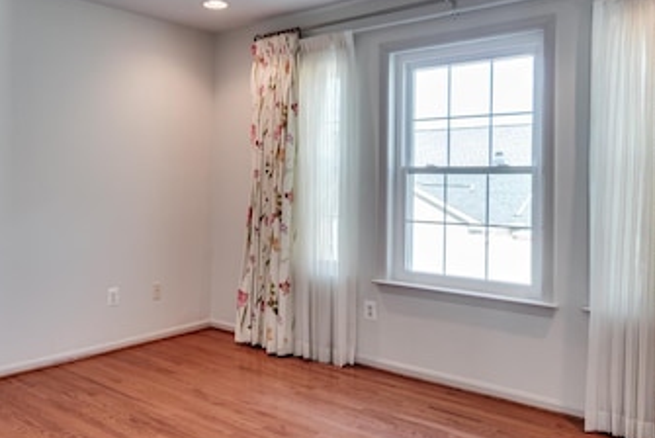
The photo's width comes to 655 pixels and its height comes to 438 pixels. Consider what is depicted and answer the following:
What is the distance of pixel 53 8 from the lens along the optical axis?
12.0ft

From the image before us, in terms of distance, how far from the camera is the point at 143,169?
4335 mm

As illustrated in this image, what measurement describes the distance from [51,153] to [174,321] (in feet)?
5.46

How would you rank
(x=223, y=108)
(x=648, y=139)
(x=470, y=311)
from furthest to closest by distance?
(x=223, y=108) → (x=470, y=311) → (x=648, y=139)

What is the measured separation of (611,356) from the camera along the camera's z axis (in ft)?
10.6

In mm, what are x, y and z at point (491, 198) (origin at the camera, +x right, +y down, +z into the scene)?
(922, -127, 3731)

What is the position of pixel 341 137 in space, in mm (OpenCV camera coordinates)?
(69, -542, 4069)

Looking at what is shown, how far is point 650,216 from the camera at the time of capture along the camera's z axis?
3120 millimetres

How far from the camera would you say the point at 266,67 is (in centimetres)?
434

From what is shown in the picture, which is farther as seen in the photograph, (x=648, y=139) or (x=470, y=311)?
(x=470, y=311)

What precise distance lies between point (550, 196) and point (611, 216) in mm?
365

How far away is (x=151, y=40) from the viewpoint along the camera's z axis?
433cm

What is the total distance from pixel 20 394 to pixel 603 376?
3.07m

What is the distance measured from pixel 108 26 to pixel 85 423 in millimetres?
2628

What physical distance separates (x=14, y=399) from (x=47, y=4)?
2.43 metres

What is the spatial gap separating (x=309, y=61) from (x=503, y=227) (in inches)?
65.4

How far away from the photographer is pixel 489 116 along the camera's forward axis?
371 centimetres

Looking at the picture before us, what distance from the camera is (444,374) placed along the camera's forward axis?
152 inches

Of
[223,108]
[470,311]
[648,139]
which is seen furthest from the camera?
[223,108]

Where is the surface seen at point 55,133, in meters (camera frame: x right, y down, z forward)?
(-1.78, -0.56, 3.73)

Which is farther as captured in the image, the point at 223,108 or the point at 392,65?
the point at 223,108

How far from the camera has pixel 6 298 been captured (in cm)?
352

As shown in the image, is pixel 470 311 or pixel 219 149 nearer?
pixel 470 311
